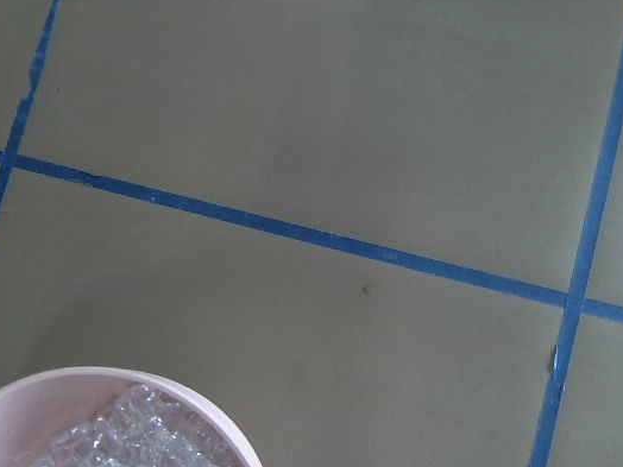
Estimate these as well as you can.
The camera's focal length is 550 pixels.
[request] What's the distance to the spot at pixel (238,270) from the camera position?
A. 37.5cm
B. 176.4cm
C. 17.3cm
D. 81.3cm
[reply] A
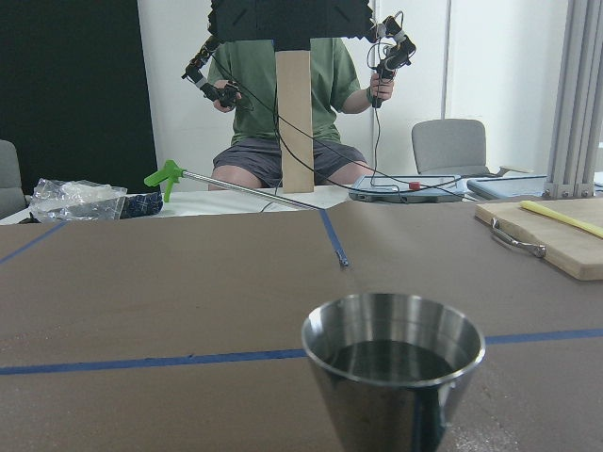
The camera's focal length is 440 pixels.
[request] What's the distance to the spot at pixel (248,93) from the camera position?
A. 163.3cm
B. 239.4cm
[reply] A
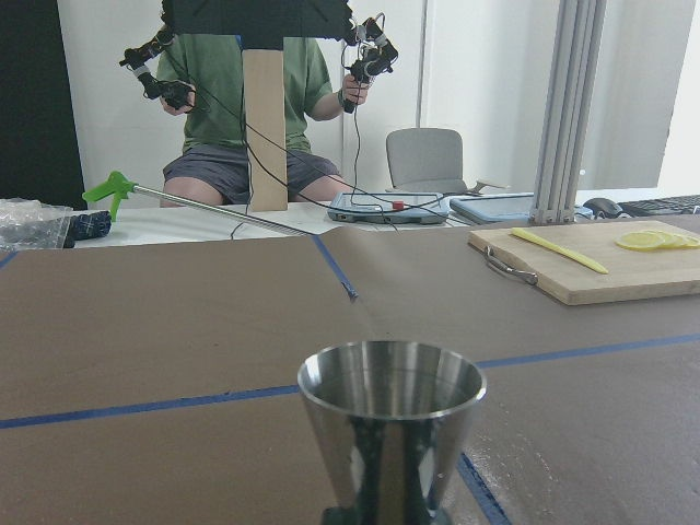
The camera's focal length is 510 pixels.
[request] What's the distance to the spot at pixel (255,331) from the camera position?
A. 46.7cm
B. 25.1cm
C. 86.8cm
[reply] A
